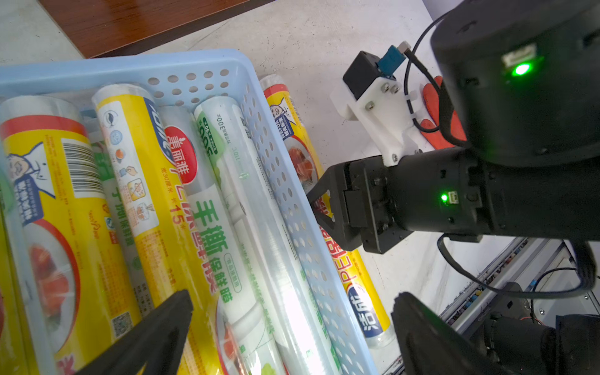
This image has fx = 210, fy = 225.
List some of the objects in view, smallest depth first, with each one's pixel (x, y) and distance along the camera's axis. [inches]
- green white wrap roll: [124, 235], 5.9 in
- green white wrap roll: [241, 305], 6.9 in
- green white wrap roll: [302, 339], 7.3 in
- blue plastic basket: [187, 79], 7.4 in
- brown wooden board: [97, 28], 8.9 in

